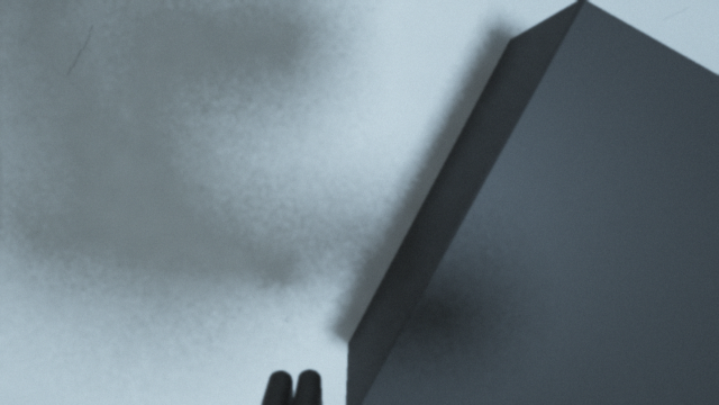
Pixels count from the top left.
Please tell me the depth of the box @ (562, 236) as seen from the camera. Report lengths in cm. 11.1
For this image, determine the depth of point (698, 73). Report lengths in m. 0.104
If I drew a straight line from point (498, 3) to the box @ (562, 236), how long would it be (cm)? 8.9
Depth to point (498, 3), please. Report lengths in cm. 14.7
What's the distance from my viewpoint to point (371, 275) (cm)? 16.5
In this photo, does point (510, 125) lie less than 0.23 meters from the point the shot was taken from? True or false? True
